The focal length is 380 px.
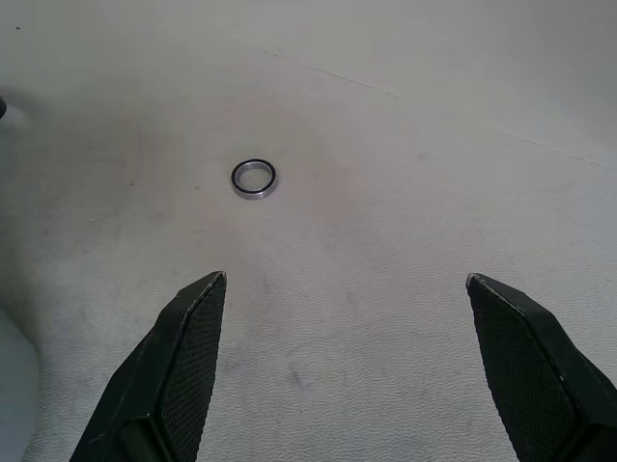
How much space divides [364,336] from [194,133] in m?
0.13

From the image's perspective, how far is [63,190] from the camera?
170mm

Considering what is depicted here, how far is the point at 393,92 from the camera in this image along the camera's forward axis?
0.21 m

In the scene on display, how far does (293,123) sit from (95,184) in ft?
0.33

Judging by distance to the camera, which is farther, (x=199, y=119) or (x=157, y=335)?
(x=199, y=119)

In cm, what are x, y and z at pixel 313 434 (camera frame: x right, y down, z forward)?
(0.2, 6.7, 12.4)

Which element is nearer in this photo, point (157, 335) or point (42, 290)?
point (157, 335)

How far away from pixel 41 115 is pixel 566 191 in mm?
263

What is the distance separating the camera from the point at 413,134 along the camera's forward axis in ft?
0.64

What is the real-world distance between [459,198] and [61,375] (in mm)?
174

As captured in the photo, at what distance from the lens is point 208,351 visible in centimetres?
8.8

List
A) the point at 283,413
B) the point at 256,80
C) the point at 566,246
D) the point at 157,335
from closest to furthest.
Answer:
the point at 157,335, the point at 283,413, the point at 566,246, the point at 256,80

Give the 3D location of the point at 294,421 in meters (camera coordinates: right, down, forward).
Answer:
(-0.005, 0.063, 0.126)

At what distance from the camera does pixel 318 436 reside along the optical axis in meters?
0.12

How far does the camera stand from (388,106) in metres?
0.21

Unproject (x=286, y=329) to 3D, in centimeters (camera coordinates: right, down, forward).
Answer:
(-0.8, 3.7, 14.2)

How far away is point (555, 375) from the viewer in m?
0.07

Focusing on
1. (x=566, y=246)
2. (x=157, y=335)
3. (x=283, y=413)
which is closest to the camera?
(x=157, y=335)

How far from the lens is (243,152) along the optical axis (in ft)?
0.61

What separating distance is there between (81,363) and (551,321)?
0.14 meters

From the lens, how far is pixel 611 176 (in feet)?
0.60

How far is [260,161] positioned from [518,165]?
4.97 inches

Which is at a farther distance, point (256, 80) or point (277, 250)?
point (256, 80)
